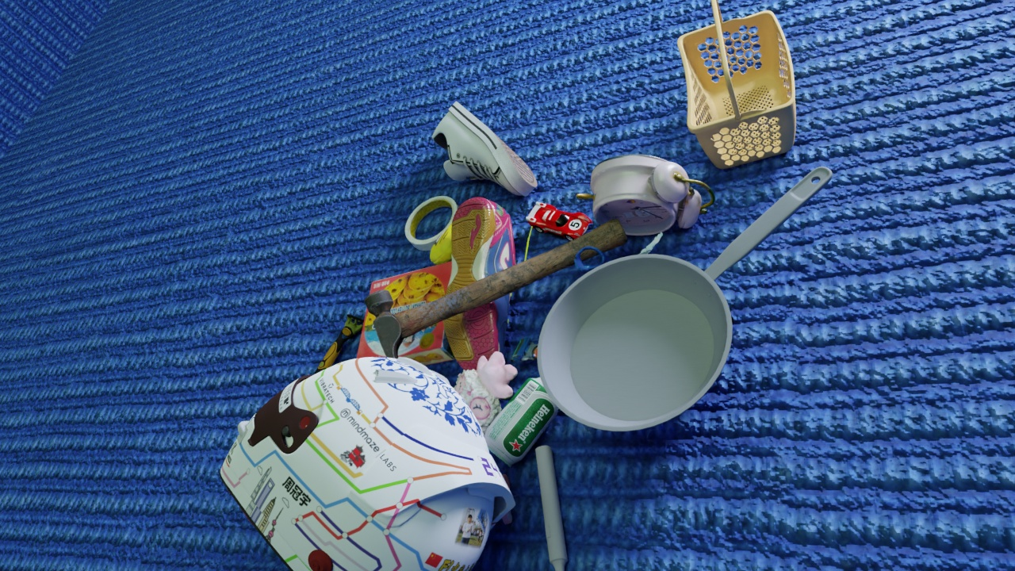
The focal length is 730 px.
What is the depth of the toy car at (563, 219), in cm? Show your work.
Edges: (529, 211), (587, 229)
Physical size across the line of sight ≈ 8.3 cm
Size in pixels = √((587 - 529)² + (229 - 211)²) = 61 px
Distance from the camera = focal length · physical size / size in pixels = 730 · 8.3 / 61 = 99.3 cm
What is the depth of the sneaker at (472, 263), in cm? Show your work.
Edges: (486, 198), (473, 369)
Physical size across the line of sight ≈ 22.7 cm
Size in pixels = √((486 - 473)² + (369 - 198)²) = 171 px
Distance from the camera = focal length · physical size / size in pixels = 730 · 22.7 / 171 = 96.9 cm
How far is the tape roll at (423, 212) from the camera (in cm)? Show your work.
Edges: (449, 196), (413, 246)
Physical size across the line of sight ≈ 9.5 cm
Size in pixels = √((449 - 413)² + (246 - 196)²) = 62 px
Distance from the camera = focal length · physical size / size in pixels = 730 · 9.5 / 62 = 111.9 cm
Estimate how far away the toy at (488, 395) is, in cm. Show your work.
Edges: (471, 411), (516, 368)
Physical size across the line of sight ≈ 7.5 cm
Size in pixels = √((516 - 471)² + (411 - 368)²) = 62 px
Distance from the camera = focal length · physical size / size in pixels = 730 · 7.5 / 62 = 88.3 cm
